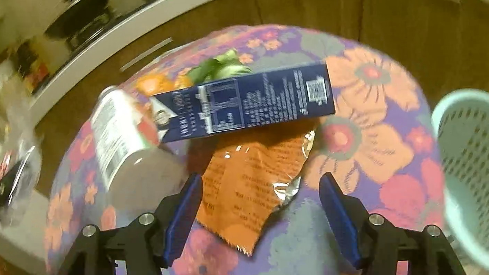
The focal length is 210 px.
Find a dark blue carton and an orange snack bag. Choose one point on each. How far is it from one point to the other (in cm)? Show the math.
Dark blue carton: at (260, 99), depth ~ 14.3 cm
Orange snack bag: at (254, 164), depth ~ 14.3 cm
Gap across the image ~ 4.5 cm
Depth gap = 14.3 - 14.3 = 0.0 cm
Straight-line distance = sqrt(gap across the image**2 + depth gap**2) = sqrt(4.5**2 + 0.0**2) = 4.5 cm
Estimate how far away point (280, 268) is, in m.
0.116
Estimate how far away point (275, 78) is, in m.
0.141
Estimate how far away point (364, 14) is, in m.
0.621
